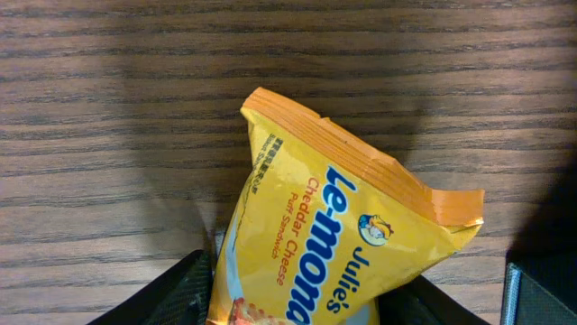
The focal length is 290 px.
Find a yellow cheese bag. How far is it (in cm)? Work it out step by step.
Location: (343, 227)
Edge pixels: (236, 206), (465, 242)
Span in the image = √((465 − 236)² + (242 − 206)²) = 232 px
Physical span ≈ 5.2 cm
Distance from the camera = focal length × physical span ÷ span in the image = 290 × 5.2 ÷ 232 = 6.5 cm
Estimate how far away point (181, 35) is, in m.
0.08
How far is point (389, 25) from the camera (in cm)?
8.0
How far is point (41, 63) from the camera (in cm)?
7.8
